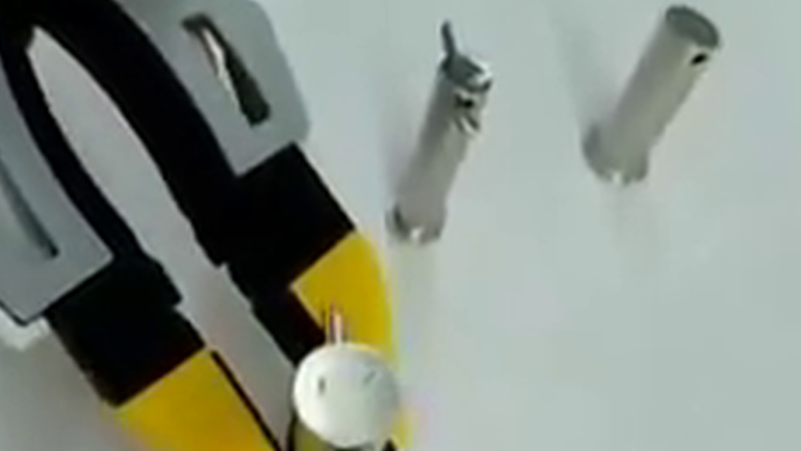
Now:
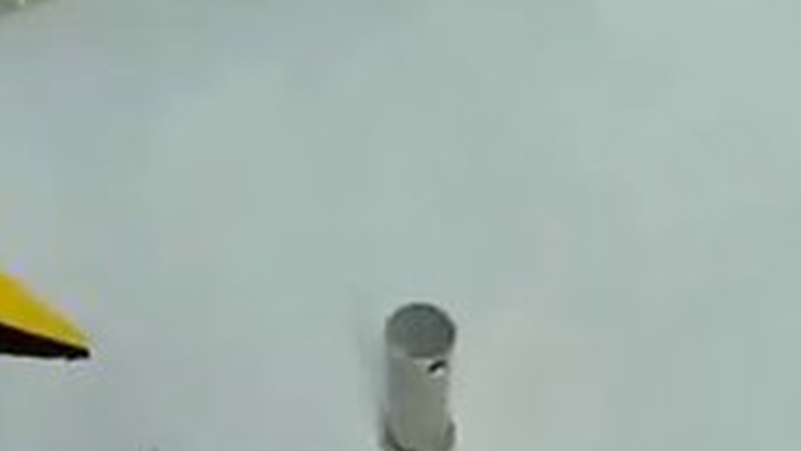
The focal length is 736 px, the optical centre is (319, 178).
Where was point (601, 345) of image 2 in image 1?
[769, 163]
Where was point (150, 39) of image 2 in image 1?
out of view
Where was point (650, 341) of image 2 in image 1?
out of view
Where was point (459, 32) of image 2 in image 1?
out of view
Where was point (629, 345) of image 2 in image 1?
[790, 174]
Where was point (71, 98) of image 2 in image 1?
out of view
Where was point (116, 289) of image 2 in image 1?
out of view
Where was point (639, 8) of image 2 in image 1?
out of view
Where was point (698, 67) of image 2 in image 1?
out of view
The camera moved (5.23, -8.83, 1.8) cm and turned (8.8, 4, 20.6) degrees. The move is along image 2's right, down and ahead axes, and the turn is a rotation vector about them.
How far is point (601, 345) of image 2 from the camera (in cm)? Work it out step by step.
In image 1: (769, 163)
Lens distortion: too large to triangulate
Estimated depth: about 25.4 cm
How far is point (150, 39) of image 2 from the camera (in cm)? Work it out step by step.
In image 1: out of view, so can't triangulate
Estimated depth: about 43.2 cm
